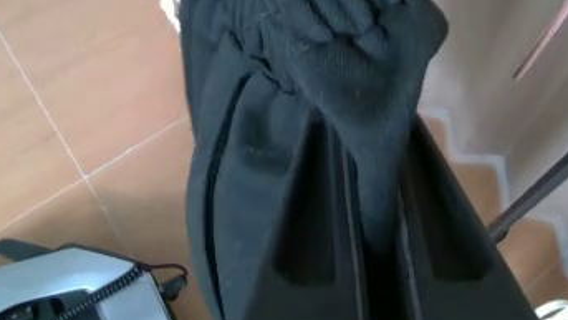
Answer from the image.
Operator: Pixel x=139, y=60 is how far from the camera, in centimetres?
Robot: ~152.4 cm
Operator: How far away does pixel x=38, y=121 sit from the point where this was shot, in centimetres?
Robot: ~143.0 cm
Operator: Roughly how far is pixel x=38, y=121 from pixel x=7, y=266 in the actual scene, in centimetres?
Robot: ~53.2 cm
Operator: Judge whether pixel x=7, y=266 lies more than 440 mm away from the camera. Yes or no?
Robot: yes
